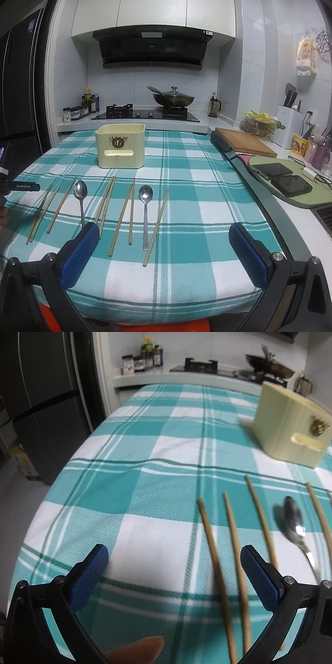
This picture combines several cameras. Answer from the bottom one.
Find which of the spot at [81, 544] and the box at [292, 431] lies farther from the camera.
the box at [292, 431]
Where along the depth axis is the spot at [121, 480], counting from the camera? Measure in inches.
8.4 in
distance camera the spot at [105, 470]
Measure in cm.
22.9 cm
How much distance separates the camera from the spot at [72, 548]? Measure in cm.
15.2 cm
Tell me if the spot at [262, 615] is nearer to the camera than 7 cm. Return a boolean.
false
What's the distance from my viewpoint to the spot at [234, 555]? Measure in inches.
5.6 in
